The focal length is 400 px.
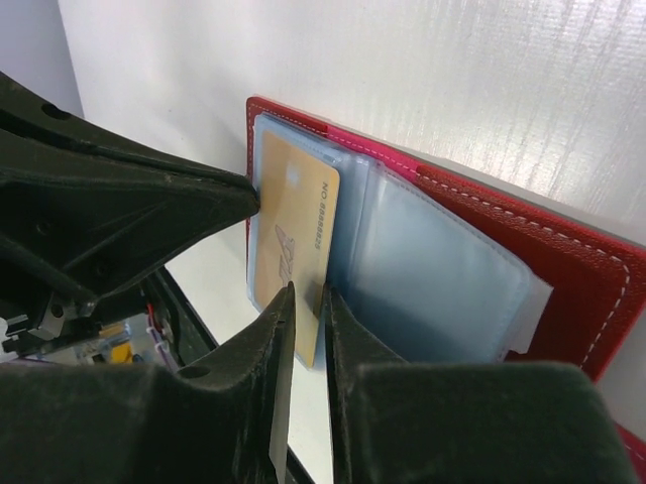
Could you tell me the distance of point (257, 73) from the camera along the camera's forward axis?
0.169m

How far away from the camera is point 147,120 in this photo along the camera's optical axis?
12.67 inches

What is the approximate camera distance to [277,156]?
0.155 metres

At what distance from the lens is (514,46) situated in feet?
0.279

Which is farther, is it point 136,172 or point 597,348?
point 136,172

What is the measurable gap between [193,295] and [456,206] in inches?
11.64

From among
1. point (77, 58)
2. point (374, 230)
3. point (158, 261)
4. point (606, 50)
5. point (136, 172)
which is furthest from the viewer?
point (77, 58)

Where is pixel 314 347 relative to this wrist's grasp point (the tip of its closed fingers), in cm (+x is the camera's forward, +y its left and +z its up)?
(1.0, -0.2, -2.2)

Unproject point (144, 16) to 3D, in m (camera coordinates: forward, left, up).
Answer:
(0.263, 0.122, 0.153)

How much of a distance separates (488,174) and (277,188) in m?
0.086

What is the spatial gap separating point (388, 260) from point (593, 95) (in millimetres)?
67

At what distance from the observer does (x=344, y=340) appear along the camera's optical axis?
93 millimetres

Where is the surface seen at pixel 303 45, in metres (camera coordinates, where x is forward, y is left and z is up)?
(0.141, 0.008, 0.071)

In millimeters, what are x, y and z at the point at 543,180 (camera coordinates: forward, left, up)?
(88, -49, 14)

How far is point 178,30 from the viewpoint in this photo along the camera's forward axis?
0.738ft

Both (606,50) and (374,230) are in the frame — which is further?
(374,230)

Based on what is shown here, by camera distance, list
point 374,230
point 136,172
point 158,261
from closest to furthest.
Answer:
point 374,230 → point 136,172 → point 158,261

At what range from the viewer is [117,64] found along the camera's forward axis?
0.349 meters

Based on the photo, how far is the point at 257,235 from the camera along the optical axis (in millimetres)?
183

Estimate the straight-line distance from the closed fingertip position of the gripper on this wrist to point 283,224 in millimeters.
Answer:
32

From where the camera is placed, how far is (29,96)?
5.65 inches

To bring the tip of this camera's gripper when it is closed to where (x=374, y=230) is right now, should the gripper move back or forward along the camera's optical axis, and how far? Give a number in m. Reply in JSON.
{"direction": "back", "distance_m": 0.023}

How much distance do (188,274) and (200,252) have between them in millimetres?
57

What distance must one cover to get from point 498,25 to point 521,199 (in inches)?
1.54

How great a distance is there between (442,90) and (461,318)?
0.060 meters

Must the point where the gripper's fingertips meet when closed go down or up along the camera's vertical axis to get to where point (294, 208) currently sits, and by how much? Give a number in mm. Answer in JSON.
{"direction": "up", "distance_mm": 33}

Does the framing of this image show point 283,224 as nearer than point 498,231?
No
